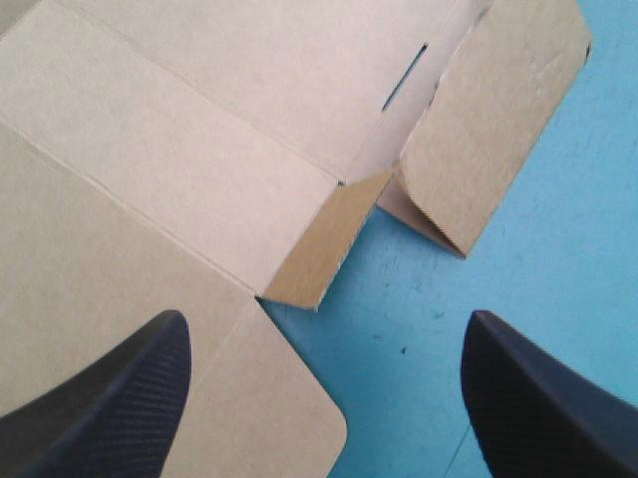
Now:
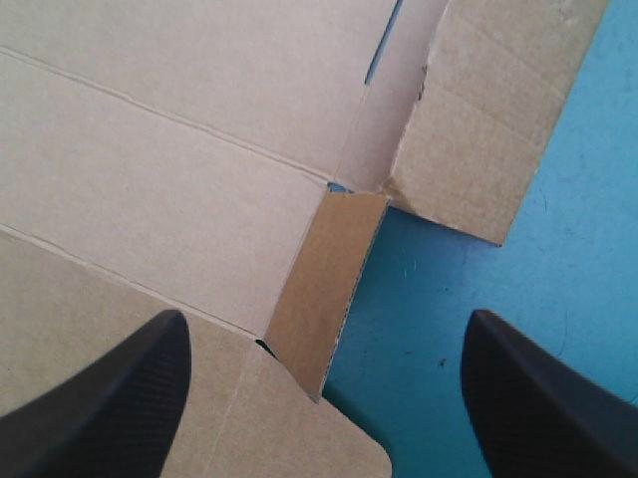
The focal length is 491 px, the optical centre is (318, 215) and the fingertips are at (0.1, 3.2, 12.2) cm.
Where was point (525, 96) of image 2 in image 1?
[501, 136]
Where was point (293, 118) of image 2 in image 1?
[321, 126]
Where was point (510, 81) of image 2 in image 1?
[492, 119]
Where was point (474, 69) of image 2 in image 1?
[469, 99]
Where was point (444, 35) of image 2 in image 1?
[453, 65]
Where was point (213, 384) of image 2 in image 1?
[208, 331]
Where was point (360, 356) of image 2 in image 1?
[336, 333]
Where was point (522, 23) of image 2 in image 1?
[506, 78]
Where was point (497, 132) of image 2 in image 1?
[477, 157]
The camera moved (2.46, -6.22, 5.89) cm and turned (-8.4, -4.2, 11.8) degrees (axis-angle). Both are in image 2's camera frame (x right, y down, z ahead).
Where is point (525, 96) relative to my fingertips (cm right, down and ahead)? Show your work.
In image 1: (501, 136)
Lens distortion: small
With the camera's turn undone = (501, 136) rotated by (8.4, 4.2, -11.8) degrees = (522, 14)
Parallax in y = 14 - 96 = -82 px
Pixels from centre = 14 - 215 = -201 px
Depth = (focal length * move down - pixels from centre * move ahead) / parallax = (491 * (-6.22) - (-201) * 5.89) / (-82) = (-3054.02 - (-1183.89)) / (-82) = -1870.13 / (-82) = 22.8 cm
Right of the camera = (x - centre x) * depth / focal length = (525 - 318) * 22.8 / 491 = 9.6 cm
Down from the camera = (y - centre y) * depth / focal length = (96 - 215) * 22.8 / 491 = -5.5 cm
Offset = (right, down, depth) - fingertips = (9.6, -5.5, 22.8) - (0.1, 3.2, 12.2) = (9.5, -8.7, 10.6) cm
Between the fingers? no
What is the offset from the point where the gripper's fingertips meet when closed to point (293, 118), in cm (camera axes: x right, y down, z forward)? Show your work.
In image 1: (321, 126)
Lens distortion: small
With the camera's turn undone = (321, 126) rotated by (8.4, 4.2, -11.8) degrees = (331, 47)
Parallax in y = 47 - 118 = -71 px
Pixels from centre = 47 - 215 = -168 px
Depth = (focal length * move down - pixels from centre * move ahead) / parallax = (491 * (-6.22) - (-168) * 5.89) / (-71) = (-3054.02 - (-989.52)) / (-71) = -2064.5 / (-71) = 29.1 cm
Right of the camera = (x - centre x) * depth / focal length = (293 - 318) * 29.1 / 491 = -1.5 cm
Down from the camera = (y - centre y) * depth / focal length = (118 - 215) * 29.1 / 491 = -5.7 cm
Offset = (right, down, depth) - fingertips = (-1.5, -5.7, 29.1) - (0.1, 3.2, 12.2) = (-1.6, -8.9, 16.9) cm
Between the fingers? no
